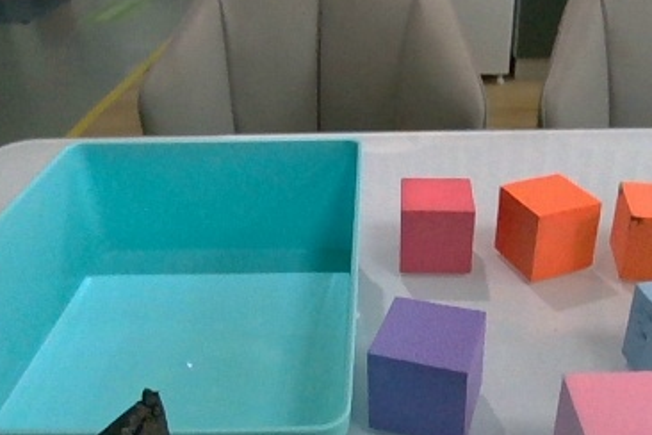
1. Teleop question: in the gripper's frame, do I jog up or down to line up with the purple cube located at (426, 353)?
down
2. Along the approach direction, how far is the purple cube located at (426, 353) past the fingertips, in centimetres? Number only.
23.8
